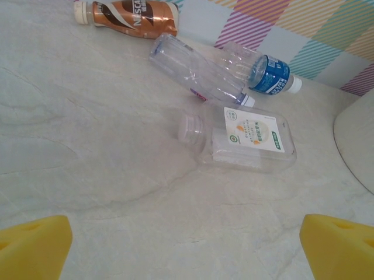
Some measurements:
(1) Could you tell me how long the blue-labelled bottle at [270, 75] is in the real world? Answer in centimetres.
Solution: 15.9
(2) Given the brown-labelled bottle at [131, 17] and the white label at [246, 141], return the one farther from the camera.
Solution: brown-labelled bottle
(3) How far from the blue-labelled bottle at [270, 75] is the brown-labelled bottle at [131, 17]? Answer in centimetres.
Solution: 24.7
